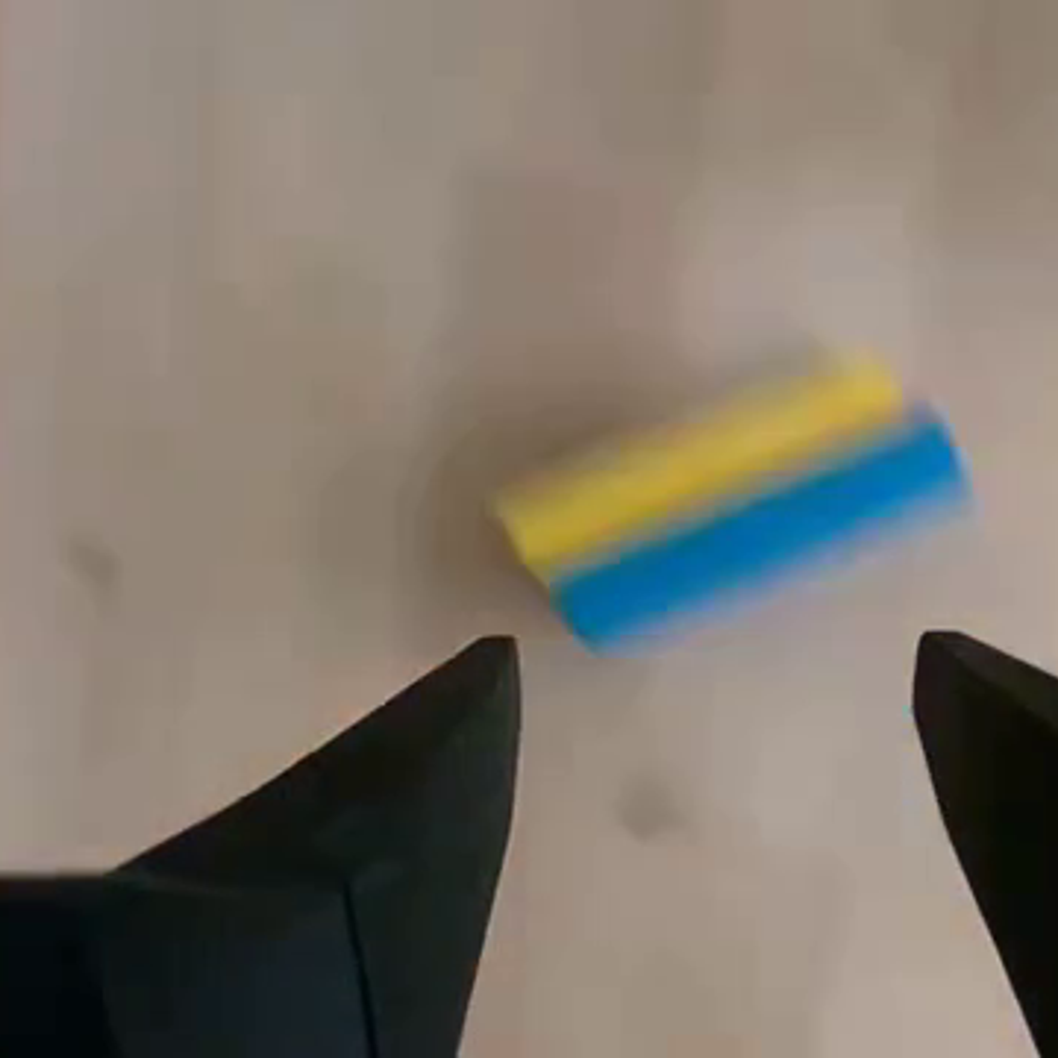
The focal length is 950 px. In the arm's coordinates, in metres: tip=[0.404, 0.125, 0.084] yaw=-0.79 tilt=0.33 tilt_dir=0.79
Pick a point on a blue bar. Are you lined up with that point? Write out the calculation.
Blue bar: at (733, 548)
Where the gripper would land: (674, 625)
Gap right in the picture ~ 0.010 m
Gap up in the picture ~ 0.014 m
Picture right, in the arm's axes = (cos(yaw), sin(yaw)) = (cos(-0.79), sin(-0.79)) = (0.704, -0.710)
Picture up, in the arm's axes = (-sin(yaw), cos(yaw)) = (0.710, 0.704)
Move = gap right * picture right + gap up * picture up = 0.010 * (0.704, -0.710) + 0.014 * (0.710, 0.704) = (0.017, 0.003) m
New position = tip + move = (0.404, 0.125) + (0.017, 0.003) = (0.421, 0.128) m
Length of the move = sqrt(0.017**2 + 0.003**2) = 0.017 m
Lined up (within 0.02 m)? 0.017 < 0.02, so yes
